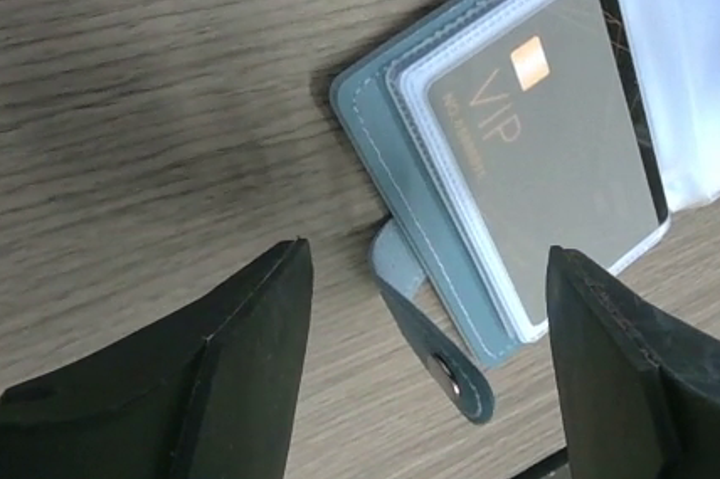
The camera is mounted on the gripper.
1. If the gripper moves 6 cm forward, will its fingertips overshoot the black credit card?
yes
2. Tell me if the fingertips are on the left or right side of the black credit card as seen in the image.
left
